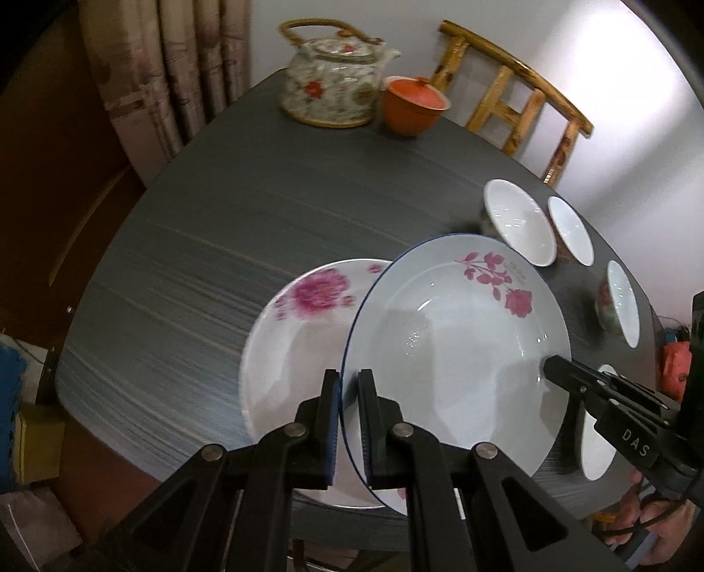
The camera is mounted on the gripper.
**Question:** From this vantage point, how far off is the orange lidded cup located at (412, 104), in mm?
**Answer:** 252mm or so.

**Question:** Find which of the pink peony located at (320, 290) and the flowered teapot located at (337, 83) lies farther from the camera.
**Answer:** The flowered teapot sits farther back.

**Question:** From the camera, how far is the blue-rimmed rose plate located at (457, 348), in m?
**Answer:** 0.160m from the camera.

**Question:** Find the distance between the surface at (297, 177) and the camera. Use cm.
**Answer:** About 25.8cm.

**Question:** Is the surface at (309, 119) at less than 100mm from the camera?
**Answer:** Nope

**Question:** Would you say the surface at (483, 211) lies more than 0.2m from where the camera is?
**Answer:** Yep

